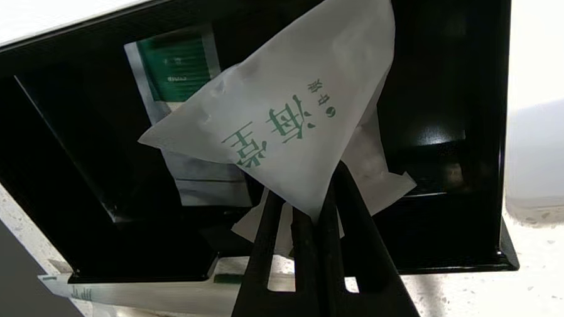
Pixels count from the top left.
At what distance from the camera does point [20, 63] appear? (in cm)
approximately 12.9 cm
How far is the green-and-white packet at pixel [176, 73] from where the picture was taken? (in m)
approximately 0.172 m
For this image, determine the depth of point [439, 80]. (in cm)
approximately 16.5 cm
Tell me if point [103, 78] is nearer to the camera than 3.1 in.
no
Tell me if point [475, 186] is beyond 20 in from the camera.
no
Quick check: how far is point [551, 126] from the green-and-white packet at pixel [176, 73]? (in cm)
approximately 16.1 cm
